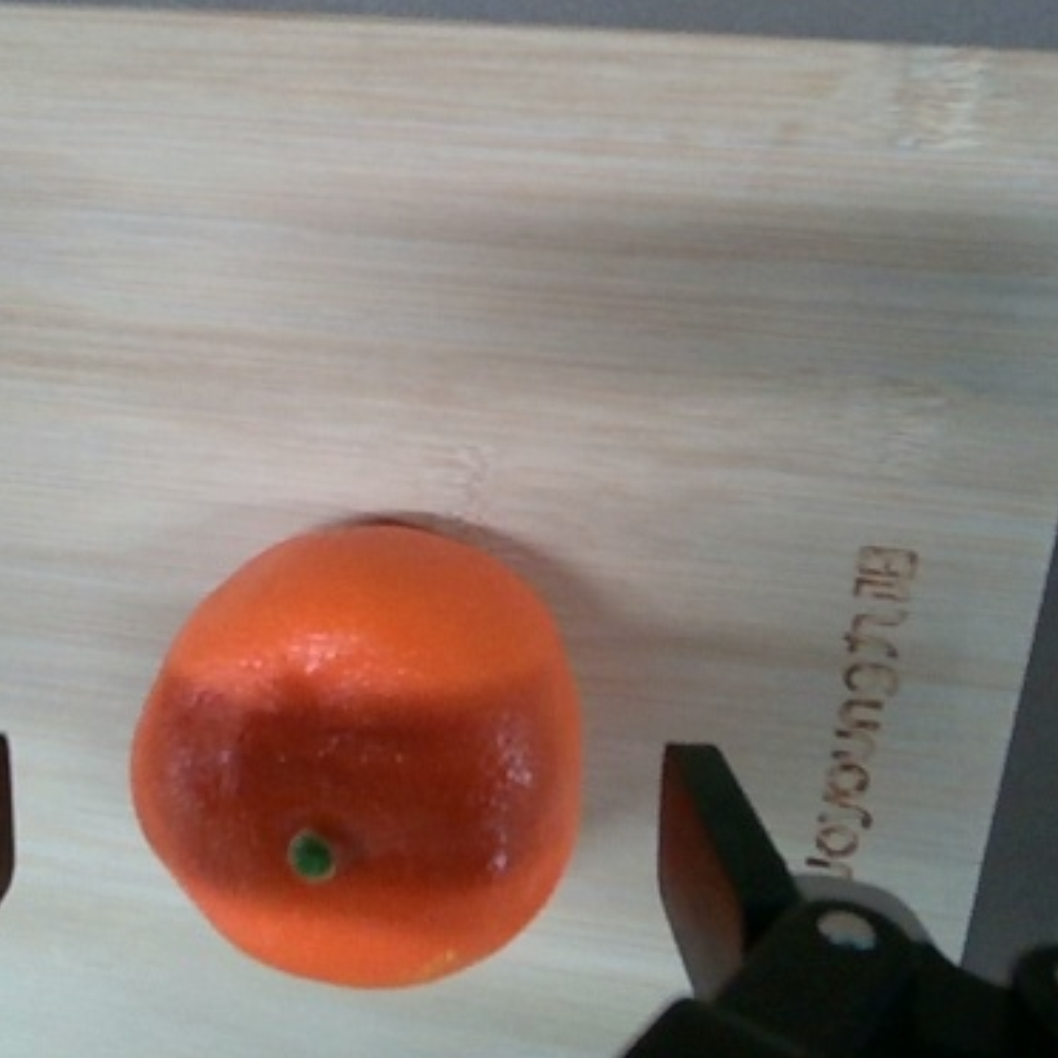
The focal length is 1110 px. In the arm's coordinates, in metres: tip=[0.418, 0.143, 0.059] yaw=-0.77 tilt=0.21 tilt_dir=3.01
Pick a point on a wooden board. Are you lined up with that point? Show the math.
Wooden board: pixel (92, 302)
Spot straight below the gripper: (337, 804)
Gap right in the image ≈ -0.056 m
Gap up in the image ≈ 0.068 m
Image right, in the arm's axes = (cos(yaw), sin(yaw)) = (cos(-0.77), sin(-0.77)) = (0.718, -0.696)
Image up, in the arm's axes = (-sin(yaw), cos(yaw)) = (0.696, 0.718)
Move = gap right · image right + gap up · image up = -0.056 · (0.718, -0.696) + 0.068 · (0.696, 0.718) = (0.007, 0.088) m
New position = tip + move = (0.418, 0.143) + (0.007, 0.088) = (0.425, 0.231) m
Length of the move = √(0.007² + 0.088²) = 0.088 m
Lined up (within 0.02 m)? 0.088 ≥ 0.02, so no
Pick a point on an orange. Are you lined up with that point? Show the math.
Orange: pixel (356, 743)
Spot straight below the gripper: (337, 804)
Gap right in the image ≈ 0.003 m
Gap up in the image ≈ 0.010 m
Image right, in the arm's axes = (cos(yaw), sin(yaw)) = (cos(-0.77), sin(-0.77)) = (0.718, -0.696)
Image up, in the arm's axes = (-sin(yaw), cos(yaw)) = (0.696, 0.718)
Move = gap right · image right + gap up · image up = 0.003 · (0.718, -0.696) + 0.010 · (0.696, 0.718) = (0.009, 0.005) m
New position = tip + move = (0.418, 0.143) + (0.009, 0.005) = (0.427, 0.148) m
Length of the move = √(0.009² + 0.005²) = 0.010 m
Lined up (within 0.02 m)? 0.010 < 0.02, so yes
